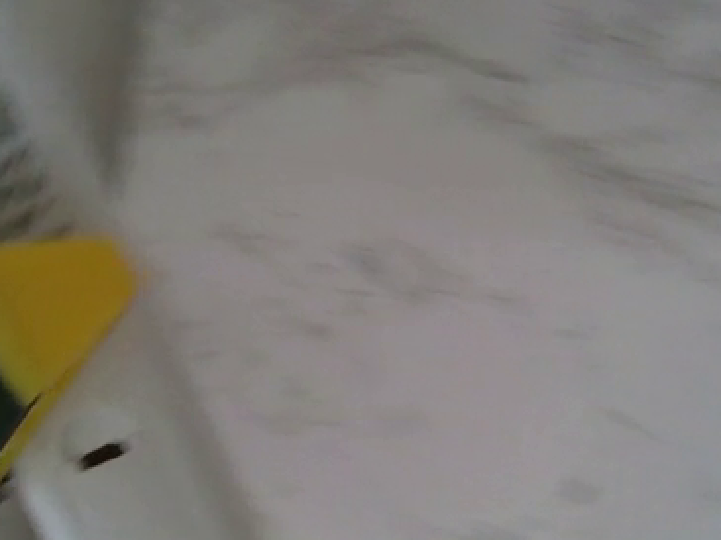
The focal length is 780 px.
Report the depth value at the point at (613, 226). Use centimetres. 35.2
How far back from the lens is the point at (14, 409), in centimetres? 14.4
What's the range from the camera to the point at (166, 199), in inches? 24.4
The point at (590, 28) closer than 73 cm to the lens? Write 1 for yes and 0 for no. 1
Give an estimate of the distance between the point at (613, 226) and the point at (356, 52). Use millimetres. 209
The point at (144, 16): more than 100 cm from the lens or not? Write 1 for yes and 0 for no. 0
